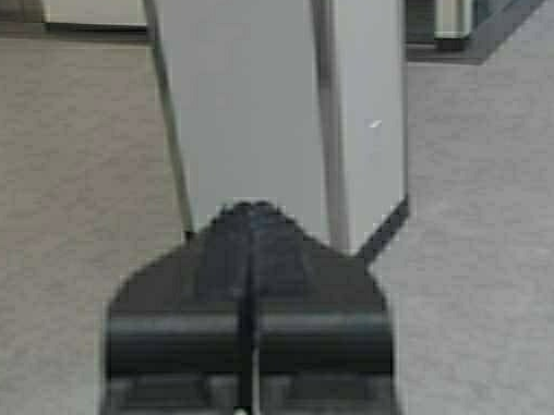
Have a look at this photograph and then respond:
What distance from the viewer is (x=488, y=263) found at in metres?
2.231

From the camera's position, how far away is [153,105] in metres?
3.897

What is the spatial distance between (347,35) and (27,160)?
80.15 inches

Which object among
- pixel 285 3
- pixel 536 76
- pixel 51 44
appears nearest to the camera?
pixel 285 3

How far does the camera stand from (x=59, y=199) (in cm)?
294.9

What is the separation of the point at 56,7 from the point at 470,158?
173.33 inches

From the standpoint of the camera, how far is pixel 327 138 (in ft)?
6.396

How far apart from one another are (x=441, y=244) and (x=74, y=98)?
2704mm

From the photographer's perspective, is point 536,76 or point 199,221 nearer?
point 199,221

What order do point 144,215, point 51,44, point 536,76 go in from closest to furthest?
point 144,215, point 536,76, point 51,44

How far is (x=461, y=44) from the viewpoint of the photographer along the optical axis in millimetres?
4486

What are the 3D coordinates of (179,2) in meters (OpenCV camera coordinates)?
(-0.284, -0.595, 2.011)

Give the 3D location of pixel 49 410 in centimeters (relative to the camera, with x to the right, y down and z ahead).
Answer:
(-58.3, 52.1, 181.6)

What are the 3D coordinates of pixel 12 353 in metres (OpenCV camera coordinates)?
(-0.764, 0.423, 2.038)

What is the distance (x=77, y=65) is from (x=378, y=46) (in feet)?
10.947

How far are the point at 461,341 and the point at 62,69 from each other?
3868mm

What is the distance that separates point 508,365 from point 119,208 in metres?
1.639

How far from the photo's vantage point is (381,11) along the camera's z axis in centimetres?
211.9

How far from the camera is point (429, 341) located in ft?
6.292

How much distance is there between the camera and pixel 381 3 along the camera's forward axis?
83.17 inches

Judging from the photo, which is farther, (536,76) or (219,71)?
(536,76)

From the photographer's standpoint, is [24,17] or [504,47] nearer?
[504,47]

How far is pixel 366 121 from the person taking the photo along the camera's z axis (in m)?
2.133
